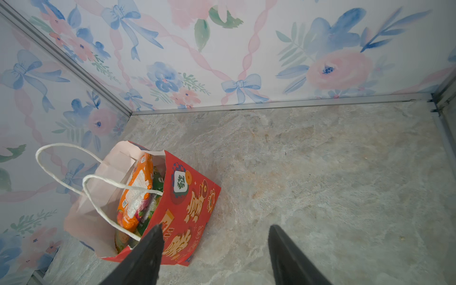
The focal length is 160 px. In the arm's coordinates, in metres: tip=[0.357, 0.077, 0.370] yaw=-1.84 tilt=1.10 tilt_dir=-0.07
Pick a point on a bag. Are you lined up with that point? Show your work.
Bag: pixel (190, 193)
Where the gripper would land if it went straight down: (269, 251)
Offset right in the picture ≈ -0.116 m
Offset up in the picture ≈ 0.086 m
Picture right, in the arm's axes = (cos(yaw), sin(yaw)) = (cos(-1.84), sin(-1.84)) = (-0.266, -0.964)
Picture up, in the arm's axes = (-sin(yaw), cos(yaw)) = (0.964, -0.266)
Move = offset right × picture right + offset up × picture up = -0.116 × (-0.266, -0.964) + 0.086 × (0.964, -0.266) = (0.114, 0.089) m
Target = tip + move = (0.357, 0.077) + (0.114, 0.089) = (0.471, 0.166) m
Length of the move = √(0.114² + 0.089²) = 0.145 m
Lined up (within 0.02 m)? 0.145 ≥ 0.02, so no
